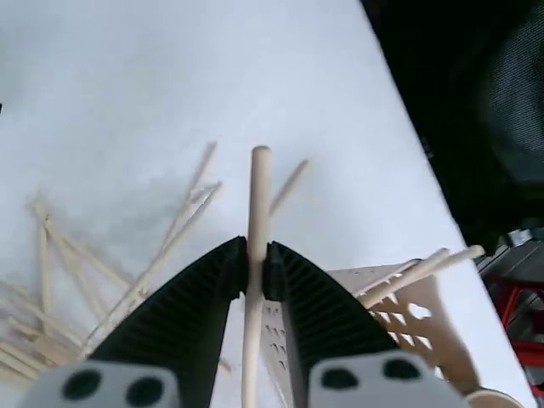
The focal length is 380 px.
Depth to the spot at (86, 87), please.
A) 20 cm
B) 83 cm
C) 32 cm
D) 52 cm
C
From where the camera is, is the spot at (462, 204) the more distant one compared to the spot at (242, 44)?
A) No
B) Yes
B
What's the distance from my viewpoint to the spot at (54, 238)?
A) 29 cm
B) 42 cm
A
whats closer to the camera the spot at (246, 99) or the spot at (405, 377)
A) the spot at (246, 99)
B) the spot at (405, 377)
B
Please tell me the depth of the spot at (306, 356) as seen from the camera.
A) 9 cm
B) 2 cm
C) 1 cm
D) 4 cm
A
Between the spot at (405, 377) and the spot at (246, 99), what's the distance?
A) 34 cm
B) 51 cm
A
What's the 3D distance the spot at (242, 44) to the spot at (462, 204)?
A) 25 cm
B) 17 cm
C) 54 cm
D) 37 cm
C
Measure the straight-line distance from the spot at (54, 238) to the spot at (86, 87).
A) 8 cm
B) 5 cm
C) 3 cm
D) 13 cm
D
